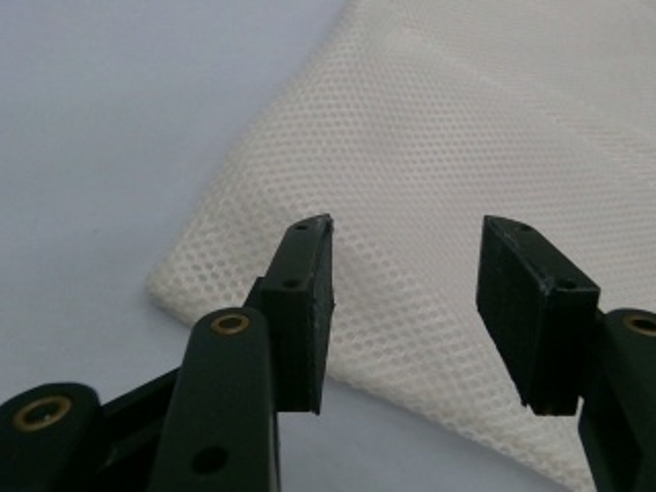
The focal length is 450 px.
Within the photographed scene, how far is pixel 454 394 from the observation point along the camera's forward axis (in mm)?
168

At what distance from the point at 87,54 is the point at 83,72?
10 mm

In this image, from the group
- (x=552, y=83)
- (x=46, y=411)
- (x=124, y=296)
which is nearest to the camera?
(x=46, y=411)

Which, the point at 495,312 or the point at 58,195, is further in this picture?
the point at 58,195

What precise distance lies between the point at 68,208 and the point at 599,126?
27.2 cm

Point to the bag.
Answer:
(503, 206)

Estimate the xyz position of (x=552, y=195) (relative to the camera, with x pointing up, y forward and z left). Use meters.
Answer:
(0.026, 0.220, -0.115)

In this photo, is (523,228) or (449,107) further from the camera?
(449,107)

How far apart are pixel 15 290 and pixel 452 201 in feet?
0.560

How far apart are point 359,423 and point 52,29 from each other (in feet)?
0.655

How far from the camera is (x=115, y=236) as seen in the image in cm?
16.4

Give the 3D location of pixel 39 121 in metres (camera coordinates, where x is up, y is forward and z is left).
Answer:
(0.046, 0.174, 0.107)

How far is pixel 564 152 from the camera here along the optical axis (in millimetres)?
234

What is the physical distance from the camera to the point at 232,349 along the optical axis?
0.223 ft

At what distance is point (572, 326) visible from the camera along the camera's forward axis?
2.86 inches

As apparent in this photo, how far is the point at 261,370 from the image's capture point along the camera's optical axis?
64 mm

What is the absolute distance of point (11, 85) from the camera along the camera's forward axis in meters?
0.178

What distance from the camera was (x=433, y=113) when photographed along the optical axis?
22.5cm
